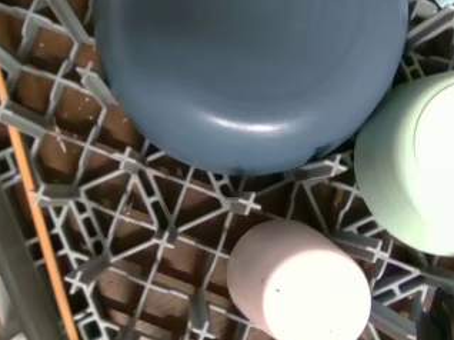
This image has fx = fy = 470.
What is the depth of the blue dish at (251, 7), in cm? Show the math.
True size ≈ 17.7 cm
Edge pixels: (97, 40), (403, 40)
Size in the image = 403 - 97 = 306 px
Depth = focal length * true size / size in the image = 470 * 17.7 / 306 = 27.2 cm
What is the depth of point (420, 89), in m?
0.27
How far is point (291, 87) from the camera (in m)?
0.25
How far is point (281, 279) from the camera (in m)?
0.24
